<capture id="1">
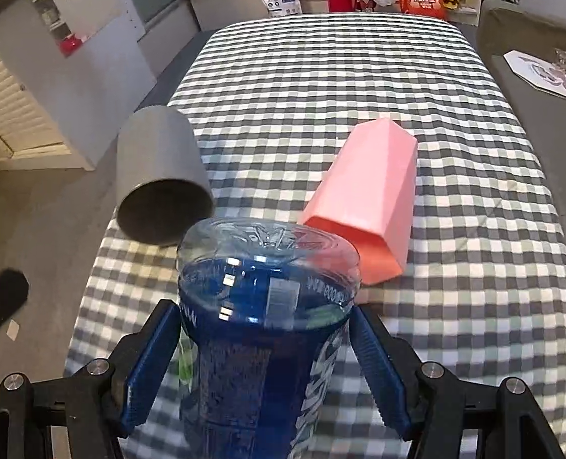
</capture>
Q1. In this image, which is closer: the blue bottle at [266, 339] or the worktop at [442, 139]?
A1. That's the blue bottle.

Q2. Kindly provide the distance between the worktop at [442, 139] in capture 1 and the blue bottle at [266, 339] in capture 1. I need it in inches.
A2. Around 9.5 inches, point to point.

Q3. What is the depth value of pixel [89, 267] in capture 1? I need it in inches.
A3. 33.9 inches.

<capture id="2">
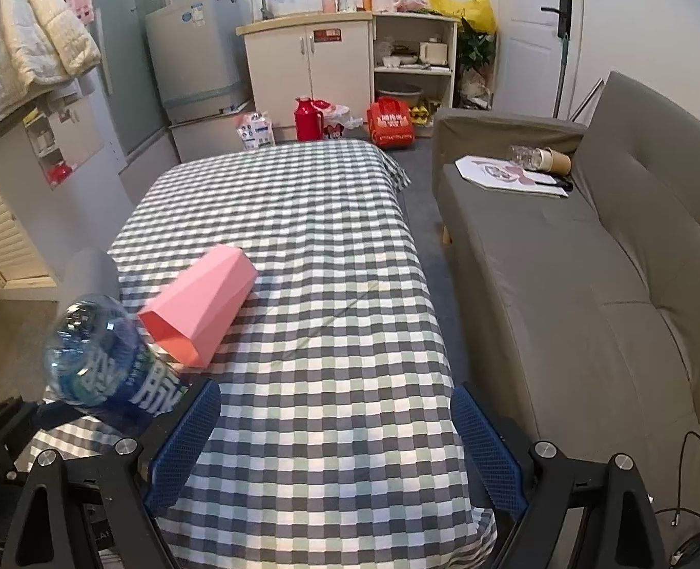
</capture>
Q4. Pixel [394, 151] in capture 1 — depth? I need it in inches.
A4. 7.1 inches from the camera.

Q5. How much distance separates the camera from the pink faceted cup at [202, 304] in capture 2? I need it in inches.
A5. It's about 8.4 inches away.

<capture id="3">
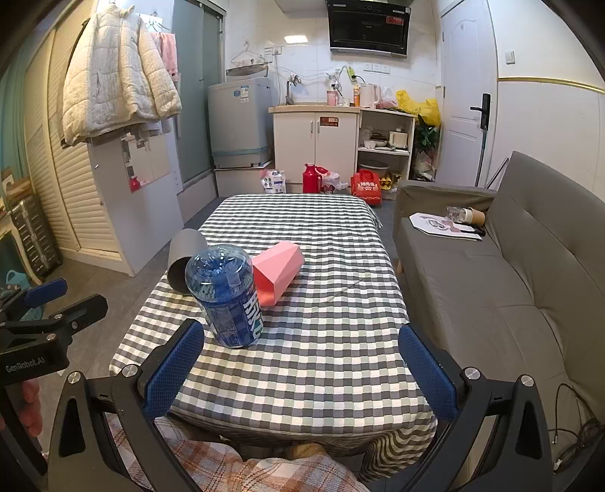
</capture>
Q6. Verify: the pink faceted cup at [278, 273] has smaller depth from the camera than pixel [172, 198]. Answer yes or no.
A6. Yes

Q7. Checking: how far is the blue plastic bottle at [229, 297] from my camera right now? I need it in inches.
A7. Somewhere near 8.2 inches.

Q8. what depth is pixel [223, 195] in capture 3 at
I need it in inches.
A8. Depth: 82.7 inches.

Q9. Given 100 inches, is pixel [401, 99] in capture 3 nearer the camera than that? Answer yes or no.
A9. Yes

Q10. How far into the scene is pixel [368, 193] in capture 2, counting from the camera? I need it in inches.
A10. Somewhere near 15.5 inches.

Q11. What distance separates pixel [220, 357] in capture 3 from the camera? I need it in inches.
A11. I'd say 9.7 inches.

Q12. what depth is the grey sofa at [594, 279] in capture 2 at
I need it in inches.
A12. 22.0 inches or so.

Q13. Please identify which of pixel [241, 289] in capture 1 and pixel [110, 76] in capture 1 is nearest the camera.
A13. The closer one is pixel [241, 289] in capture 1.

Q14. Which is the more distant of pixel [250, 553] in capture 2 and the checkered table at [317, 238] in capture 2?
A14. It's the checkered table at [317, 238] in capture 2.

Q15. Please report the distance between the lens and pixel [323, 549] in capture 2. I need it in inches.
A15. 5.6 inches.

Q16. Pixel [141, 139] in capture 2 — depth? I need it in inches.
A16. Depth: 54.6 inches.

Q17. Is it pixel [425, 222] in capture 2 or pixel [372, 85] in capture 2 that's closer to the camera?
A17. Pixel [425, 222] in capture 2 is nearer.

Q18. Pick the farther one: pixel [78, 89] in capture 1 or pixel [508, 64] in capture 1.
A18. Pixel [78, 89] in capture 1 is farther.

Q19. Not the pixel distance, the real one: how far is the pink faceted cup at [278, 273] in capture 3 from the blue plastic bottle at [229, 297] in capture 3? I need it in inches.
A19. approx 3.8 inches

